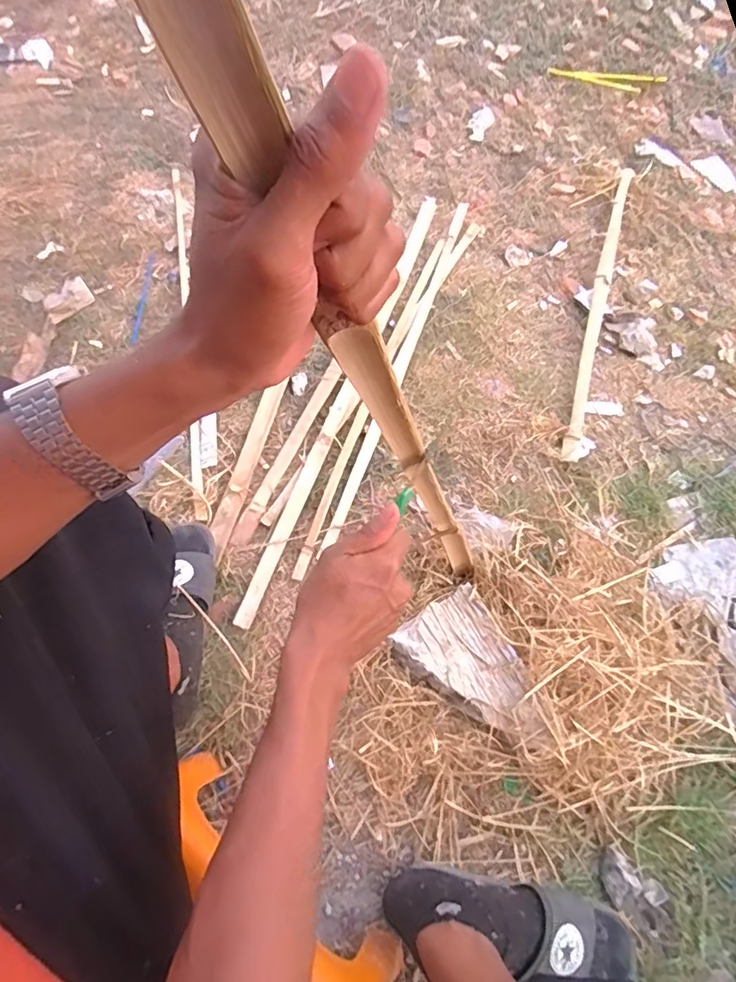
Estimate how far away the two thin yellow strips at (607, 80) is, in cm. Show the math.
Opposite edges: (547, 73), (666, 83)
Real size ≈ 30.3 cm
Size in pixels = √((666 − 547)² + (83 − 73)²) = 119 px
Focal length ≈ 540 px
Depth = focal length × real size / size in pixels = 540 × 30.3 / 119 = 137.5 cm
